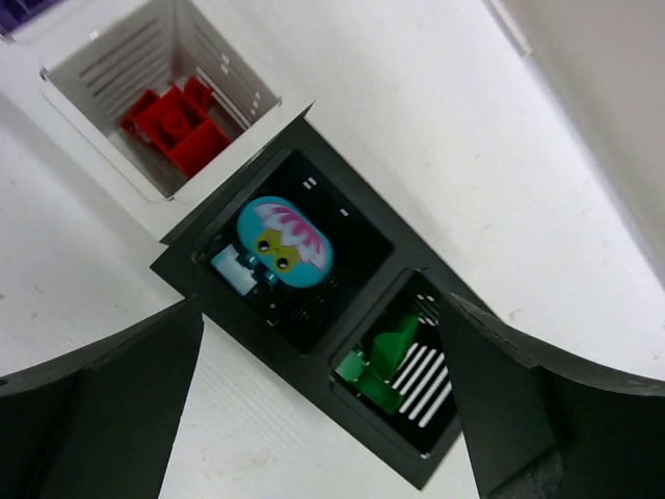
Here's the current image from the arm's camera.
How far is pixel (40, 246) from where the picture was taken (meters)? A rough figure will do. 0.29 meters from the camera.
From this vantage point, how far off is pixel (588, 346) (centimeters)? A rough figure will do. It's 44 centimeters away.
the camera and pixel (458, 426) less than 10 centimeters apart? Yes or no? No
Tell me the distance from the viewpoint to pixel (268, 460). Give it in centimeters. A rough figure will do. I'd say 33 centimeters.
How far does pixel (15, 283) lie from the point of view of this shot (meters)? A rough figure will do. Roughly 0.28 meters.
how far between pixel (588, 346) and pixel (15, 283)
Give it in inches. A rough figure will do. That's roughly 21 inches.
